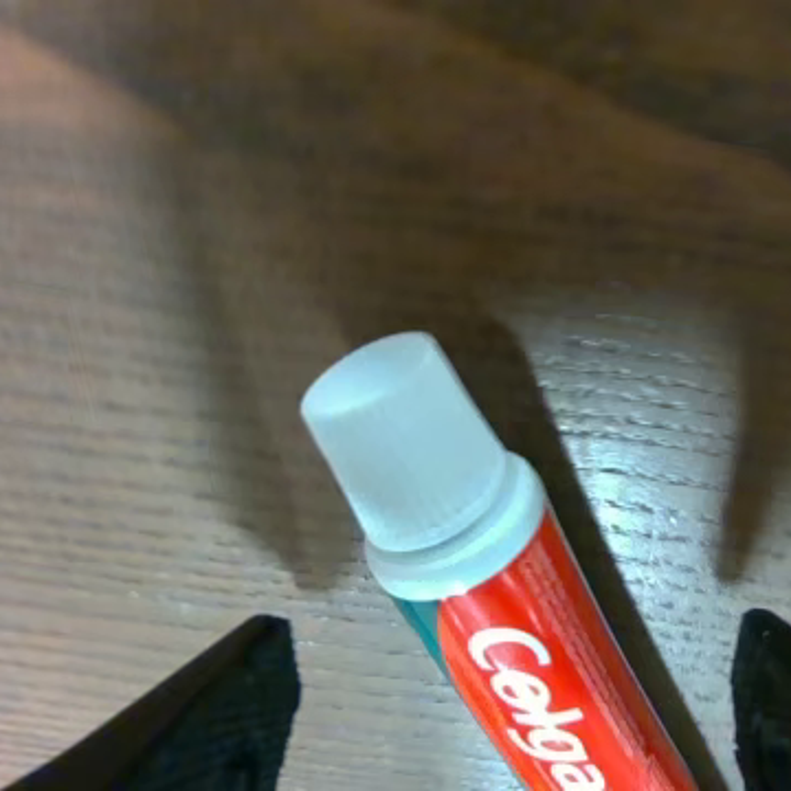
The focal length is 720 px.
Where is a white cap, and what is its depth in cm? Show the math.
Location: (405, 436)
Edges: (358, 349), (457, 533)
Apparent size = √((457 − 358)² + (533 − 349)²) = 209 px
Actual size ≈ 2.3 cm
Distance = focal length × actual size ÷ apparent size = 720 × 2.3 ÷ 209 = 7.9 cm
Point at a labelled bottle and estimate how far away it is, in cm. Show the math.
Location: (473, 563)
Edges: (414, 626), (567, 548)
Apparent size = √((567 − 414)² + (626 − 548)²) = 172 px
Actual size ≈ 2.0 cm
Distance = focal length × actual size ÷ apparent size = 720 × 2.0 ÷ 172 = 8.4 cm
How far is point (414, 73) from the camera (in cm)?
7.2
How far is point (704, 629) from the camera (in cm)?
10.7
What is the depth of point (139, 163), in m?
0.077
